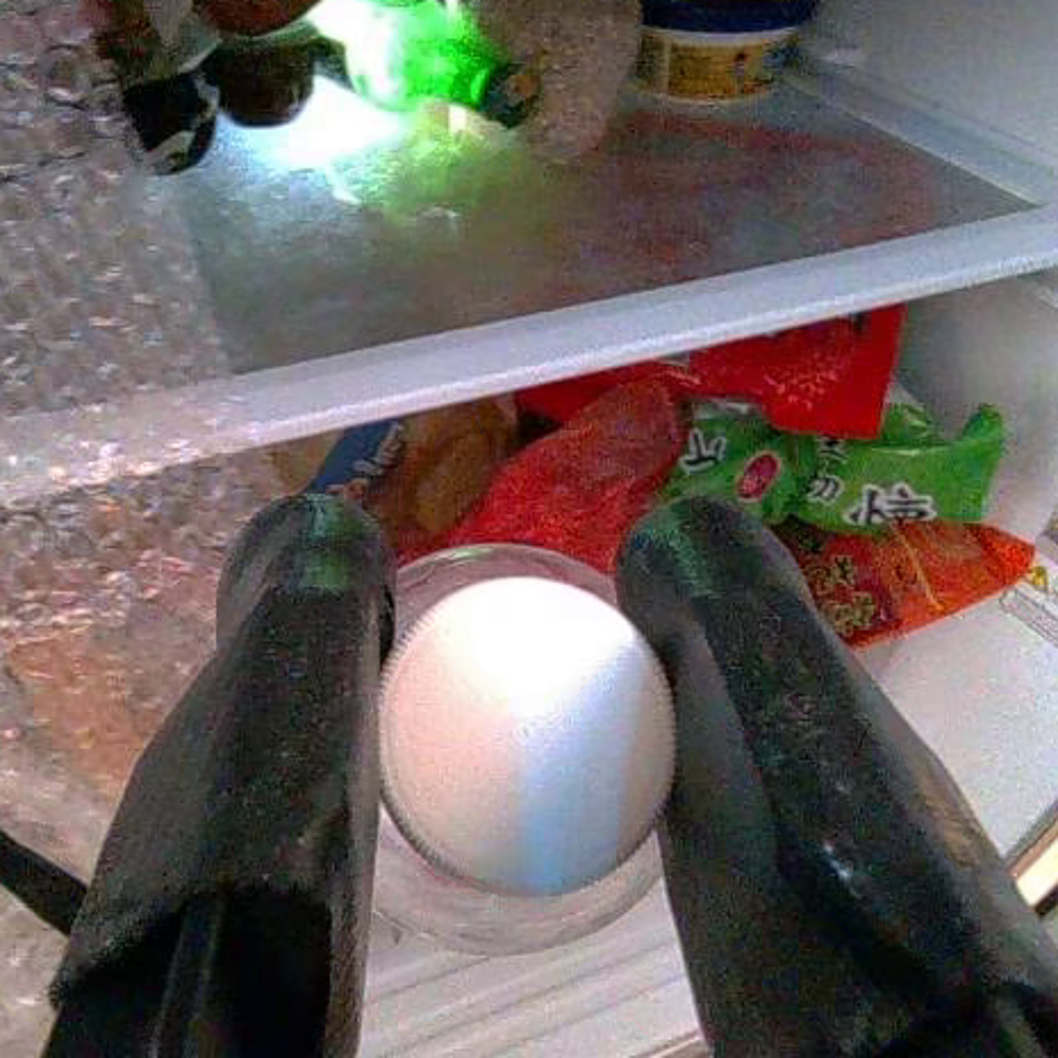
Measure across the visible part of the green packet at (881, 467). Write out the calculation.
True size ≈ 14.4 cm
Edge pixels: (677, 466), (995, 469)
Apparent size = √((995 − 677)² + (469 − 466)²) = 318 px
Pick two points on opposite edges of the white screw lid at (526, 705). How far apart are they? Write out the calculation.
True size ≈ 2.6 cm
Edge pixels: (526, 579), (526, 893)
Apparent size = 893 − 579 = 314 px
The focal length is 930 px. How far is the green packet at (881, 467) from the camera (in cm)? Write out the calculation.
Depth = focal length × true size / apparent size = 930 × 14.4 / 318 = 42.1 cm
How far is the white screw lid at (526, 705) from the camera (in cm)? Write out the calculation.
Depth = focal length × true size / apparent size = 930 × 2.6 / 314 = 7.7 cm
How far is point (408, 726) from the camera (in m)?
0.08
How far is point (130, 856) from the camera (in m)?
0.06
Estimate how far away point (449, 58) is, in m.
0.49
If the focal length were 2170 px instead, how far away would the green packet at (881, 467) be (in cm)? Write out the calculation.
Depth = focal length × true size / apparent size = 2170 × 14.4 / 318 = 98.3 cm
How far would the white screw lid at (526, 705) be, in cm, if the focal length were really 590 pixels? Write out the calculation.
Depth = focal length × true size / apparent size = 590 × 2.6 / 314 = 4.9 cm
